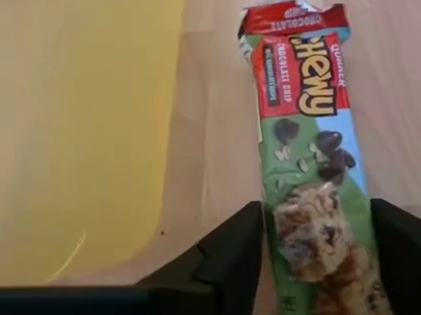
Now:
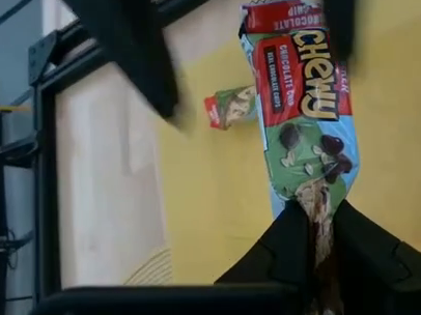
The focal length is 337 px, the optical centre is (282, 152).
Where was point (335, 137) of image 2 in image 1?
moved
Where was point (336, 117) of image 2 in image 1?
moved
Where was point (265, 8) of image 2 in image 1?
moved
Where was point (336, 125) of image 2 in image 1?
moved
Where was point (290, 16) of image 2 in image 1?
moved
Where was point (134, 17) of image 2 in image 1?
moved
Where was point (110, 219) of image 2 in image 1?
out of view
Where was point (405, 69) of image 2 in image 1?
out of view
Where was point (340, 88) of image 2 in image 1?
moved
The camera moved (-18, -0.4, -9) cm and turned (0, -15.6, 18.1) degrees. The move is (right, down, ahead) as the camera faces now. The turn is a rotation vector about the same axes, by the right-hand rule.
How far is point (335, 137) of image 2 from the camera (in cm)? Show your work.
Same point in image 1: it moved, so can't triangulate
Estimated depth ≈ 9.2 cm
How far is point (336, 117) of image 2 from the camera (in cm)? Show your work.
Same point in image 1: it moved, so can't triangulate
Estimated depth ≈ 9.4 cm
